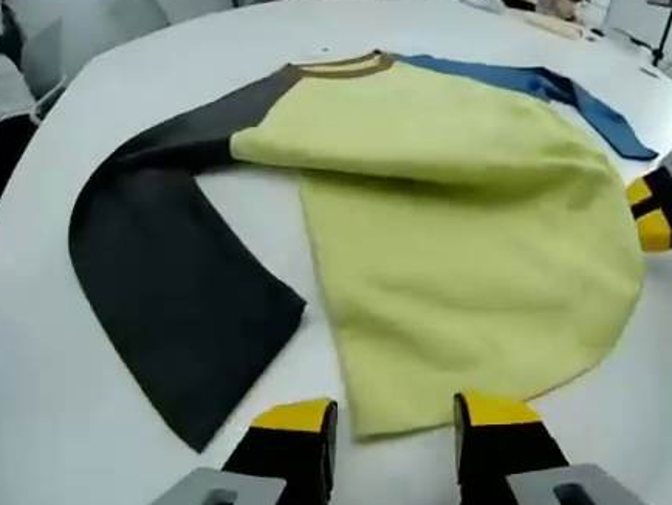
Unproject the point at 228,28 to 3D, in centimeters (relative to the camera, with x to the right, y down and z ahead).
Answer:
(-24.1, -44.4, 53.0)

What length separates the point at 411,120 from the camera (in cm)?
25.3

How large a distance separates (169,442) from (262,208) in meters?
0.14

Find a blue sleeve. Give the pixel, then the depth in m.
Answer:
[542, 89], 0.310 m

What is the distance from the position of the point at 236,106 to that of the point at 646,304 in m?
0.37

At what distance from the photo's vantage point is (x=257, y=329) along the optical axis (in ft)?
0.48

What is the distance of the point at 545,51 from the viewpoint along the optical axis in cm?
49.0

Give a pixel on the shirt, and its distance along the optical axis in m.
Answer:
(465,236), 0.175 m

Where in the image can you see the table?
(62, 391)

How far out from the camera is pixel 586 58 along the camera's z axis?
544mm

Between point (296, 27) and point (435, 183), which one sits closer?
point (435, 183)

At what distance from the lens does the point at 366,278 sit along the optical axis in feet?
0.52

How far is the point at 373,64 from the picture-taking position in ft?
1.11

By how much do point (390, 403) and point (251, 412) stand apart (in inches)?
2.33

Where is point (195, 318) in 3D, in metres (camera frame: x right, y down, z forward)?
(-0.070, 0.032, 0.150)

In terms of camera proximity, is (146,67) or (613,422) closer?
(613,422)

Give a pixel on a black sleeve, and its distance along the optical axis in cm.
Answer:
(171, 282), 16.2 cm

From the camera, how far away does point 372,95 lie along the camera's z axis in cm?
28.3

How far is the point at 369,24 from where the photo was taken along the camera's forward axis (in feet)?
1.63

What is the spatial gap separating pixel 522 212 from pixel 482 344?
96mm

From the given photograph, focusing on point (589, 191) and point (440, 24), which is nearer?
point (589, 191)
